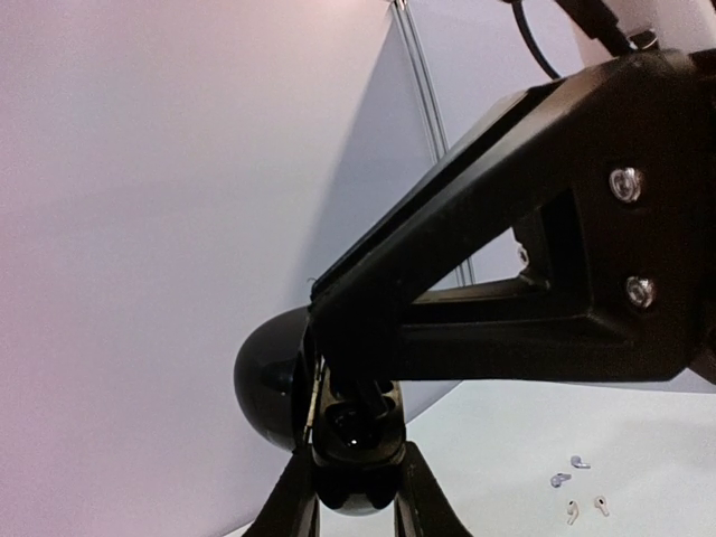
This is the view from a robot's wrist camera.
So which is further, the spot at 482,245 or the spot at 86,62?
spot at 86,62
What's the spatial distance between the spot at 344,41 and the spot at 399,56 in cm?
17.2
What distance separates the spot at 344,41 from the camera in cm?
67.6
